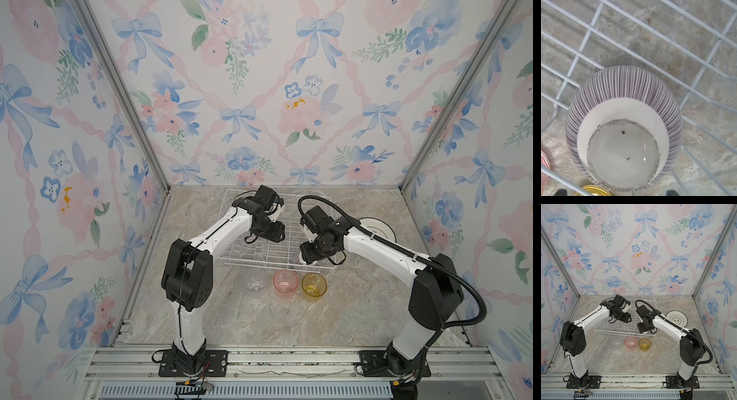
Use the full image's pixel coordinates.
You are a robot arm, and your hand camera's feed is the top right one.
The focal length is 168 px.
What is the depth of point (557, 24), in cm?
18.2
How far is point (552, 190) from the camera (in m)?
0.214
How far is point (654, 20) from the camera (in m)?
0.177
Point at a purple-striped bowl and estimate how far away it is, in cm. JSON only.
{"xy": [622, 124], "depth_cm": 10.8}
